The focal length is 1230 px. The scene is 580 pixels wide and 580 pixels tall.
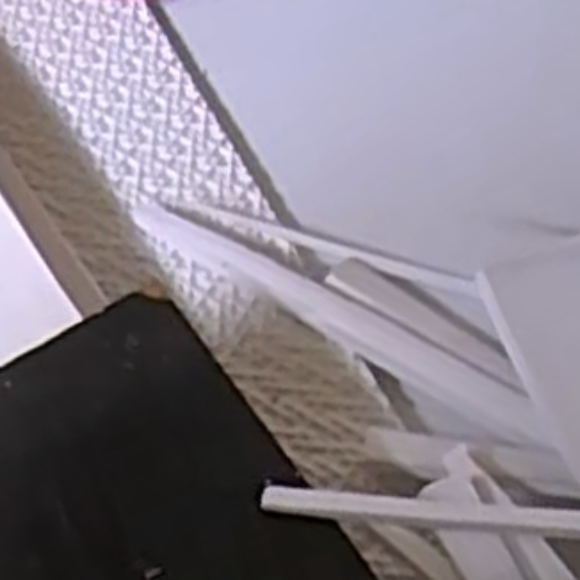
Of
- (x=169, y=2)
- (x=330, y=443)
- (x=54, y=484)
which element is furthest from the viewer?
(x=169, y=2)

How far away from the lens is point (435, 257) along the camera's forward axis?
0.647 meters

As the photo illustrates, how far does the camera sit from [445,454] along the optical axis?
1.866ft

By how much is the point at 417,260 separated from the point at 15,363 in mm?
216

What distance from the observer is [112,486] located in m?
0.523

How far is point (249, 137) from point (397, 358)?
0.569 feet

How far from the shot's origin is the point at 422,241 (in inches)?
25.69

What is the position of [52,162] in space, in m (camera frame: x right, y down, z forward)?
(-0.132, -0.071, 0.684)

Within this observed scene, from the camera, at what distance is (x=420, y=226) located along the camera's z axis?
656 mm

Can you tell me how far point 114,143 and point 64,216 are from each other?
0.055 metres

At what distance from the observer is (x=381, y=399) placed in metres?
0.606

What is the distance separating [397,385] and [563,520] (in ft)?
0.385

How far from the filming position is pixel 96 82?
71.7 centimetres

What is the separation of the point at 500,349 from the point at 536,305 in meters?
0.028

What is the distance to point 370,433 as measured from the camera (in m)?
0.587

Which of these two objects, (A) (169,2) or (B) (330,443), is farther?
(A) (169,2)

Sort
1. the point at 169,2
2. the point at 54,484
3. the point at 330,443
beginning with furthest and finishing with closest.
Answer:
the point at 169,2 > the point at 330,443 > the point at 54,484

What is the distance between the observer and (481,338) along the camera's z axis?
0.624 metres

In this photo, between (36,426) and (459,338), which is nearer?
(36,426)

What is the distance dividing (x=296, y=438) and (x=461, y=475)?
0.275 feet

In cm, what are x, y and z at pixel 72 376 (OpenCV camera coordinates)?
(-9.7, 3.8, 55.5)

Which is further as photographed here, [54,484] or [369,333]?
[369,333]

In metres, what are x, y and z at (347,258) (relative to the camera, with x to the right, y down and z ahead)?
(0.030, -0.016, 0.644)
